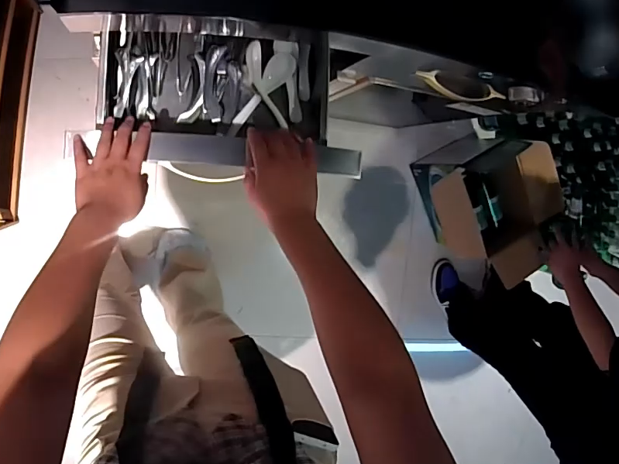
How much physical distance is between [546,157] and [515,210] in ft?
0.704

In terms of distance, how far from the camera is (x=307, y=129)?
29.26 inches

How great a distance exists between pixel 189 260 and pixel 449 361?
96.6cm

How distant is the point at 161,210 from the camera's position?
1.286m

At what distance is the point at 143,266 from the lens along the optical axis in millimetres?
1288

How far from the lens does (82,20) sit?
527mm

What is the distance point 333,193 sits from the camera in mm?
1494

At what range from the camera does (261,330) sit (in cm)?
131.3

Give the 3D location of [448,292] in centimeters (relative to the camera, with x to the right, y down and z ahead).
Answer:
(48.9, 19.3, 158.8)

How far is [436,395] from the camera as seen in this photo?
5.837 feet

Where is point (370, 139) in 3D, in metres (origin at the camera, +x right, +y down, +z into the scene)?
(0.204, -0.295, 1.511)

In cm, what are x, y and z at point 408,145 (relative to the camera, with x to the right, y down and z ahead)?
(33.6, -28.4, 153.3)

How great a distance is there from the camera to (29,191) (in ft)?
3.874

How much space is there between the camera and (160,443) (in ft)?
1.356

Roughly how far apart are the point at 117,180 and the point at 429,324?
4.411 feet
